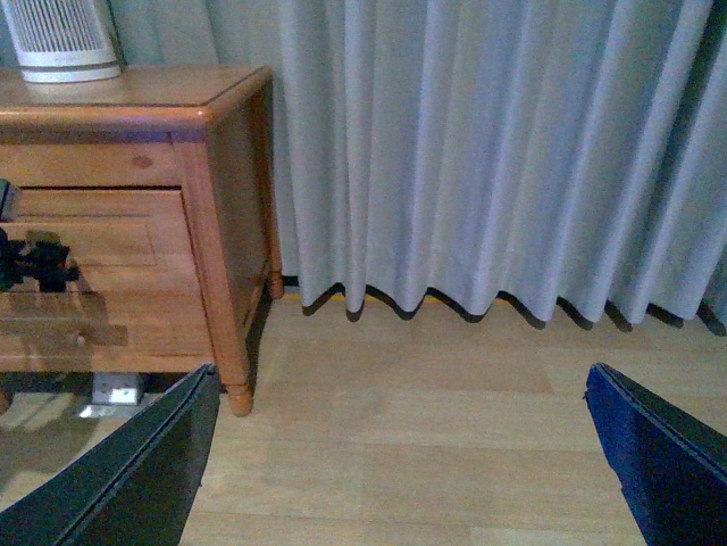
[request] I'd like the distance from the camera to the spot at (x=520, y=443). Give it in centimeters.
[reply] 74.0 centimeters
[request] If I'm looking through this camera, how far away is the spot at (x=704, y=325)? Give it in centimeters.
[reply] 100.6 centimeters
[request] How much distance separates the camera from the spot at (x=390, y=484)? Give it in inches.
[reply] 26.5 inches
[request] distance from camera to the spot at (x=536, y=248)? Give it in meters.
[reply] 0.921 meters
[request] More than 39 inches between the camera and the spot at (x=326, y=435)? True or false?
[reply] false
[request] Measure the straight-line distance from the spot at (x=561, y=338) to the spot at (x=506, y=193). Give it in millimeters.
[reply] 356 millimeters
